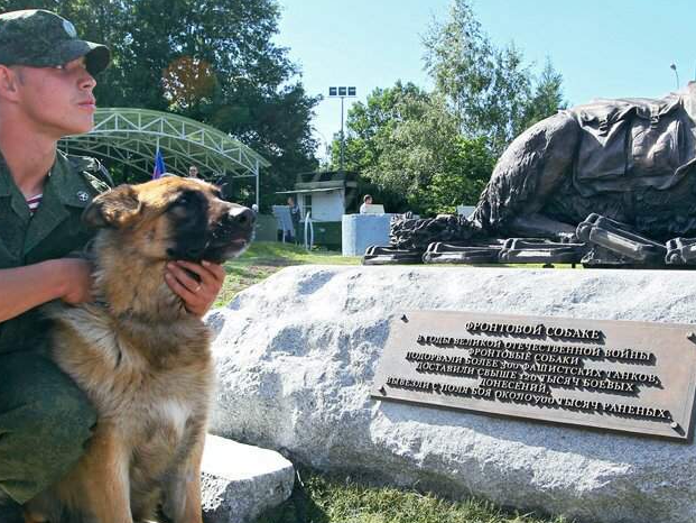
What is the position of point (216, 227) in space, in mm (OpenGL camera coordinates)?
(-483, 125, -2746)

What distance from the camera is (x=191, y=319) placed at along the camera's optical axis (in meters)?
2.94

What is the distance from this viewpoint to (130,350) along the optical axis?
2777 millimetres

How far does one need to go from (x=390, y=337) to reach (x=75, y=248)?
154cm

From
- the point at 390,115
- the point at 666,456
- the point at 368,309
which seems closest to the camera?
the point at 666,456

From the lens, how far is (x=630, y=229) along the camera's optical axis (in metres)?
4.62

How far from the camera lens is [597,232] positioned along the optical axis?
4.36 meters

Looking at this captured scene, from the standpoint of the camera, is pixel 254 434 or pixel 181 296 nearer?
pixel 181 296

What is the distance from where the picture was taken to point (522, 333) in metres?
3.31

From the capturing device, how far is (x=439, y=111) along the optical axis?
3006 centimetres

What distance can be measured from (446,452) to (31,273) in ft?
6.04

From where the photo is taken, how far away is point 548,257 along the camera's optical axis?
452 centimetres

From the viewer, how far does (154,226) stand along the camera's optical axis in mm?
2795

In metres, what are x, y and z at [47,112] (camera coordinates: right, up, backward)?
(-1.12, 0.55, -2.83)

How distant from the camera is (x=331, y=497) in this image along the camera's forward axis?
3465 millimetres

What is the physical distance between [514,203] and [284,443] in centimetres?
238

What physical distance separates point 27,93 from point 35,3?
33.2 m

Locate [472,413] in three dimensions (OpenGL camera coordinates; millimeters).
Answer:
(559, -681, -3229)

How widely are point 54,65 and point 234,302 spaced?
212 centimetres

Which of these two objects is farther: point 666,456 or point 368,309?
point 368,309

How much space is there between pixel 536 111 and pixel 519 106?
711 millimetres

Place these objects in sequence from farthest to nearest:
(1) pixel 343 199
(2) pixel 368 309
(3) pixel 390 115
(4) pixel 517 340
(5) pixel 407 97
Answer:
1. (3) pixel 390 115
2. (1) pixel 343 199
3. (5) pixel 407 97
4. (2) pixel 368 309
5. (4) pixel 517 340

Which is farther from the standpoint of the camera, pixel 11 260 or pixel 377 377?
pixel 377 377
